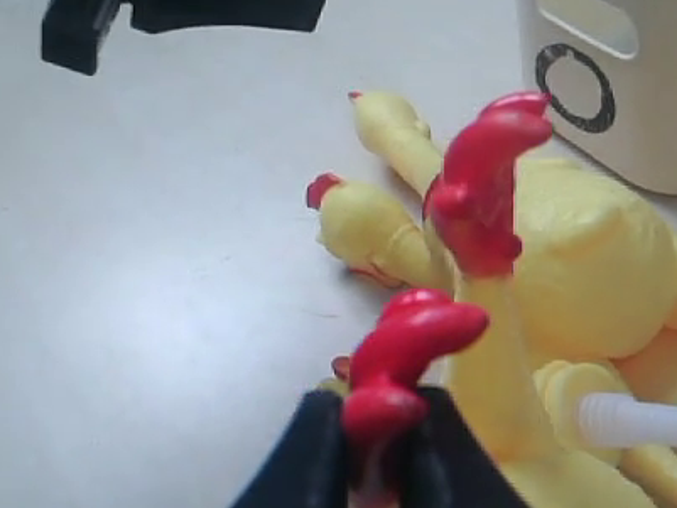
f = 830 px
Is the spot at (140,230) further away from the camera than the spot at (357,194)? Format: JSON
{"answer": true}
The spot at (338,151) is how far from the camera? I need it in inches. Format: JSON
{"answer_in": 21.8}
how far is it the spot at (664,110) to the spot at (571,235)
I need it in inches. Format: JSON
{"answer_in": 6.5}
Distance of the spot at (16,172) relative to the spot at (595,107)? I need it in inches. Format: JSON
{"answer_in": 15.5}
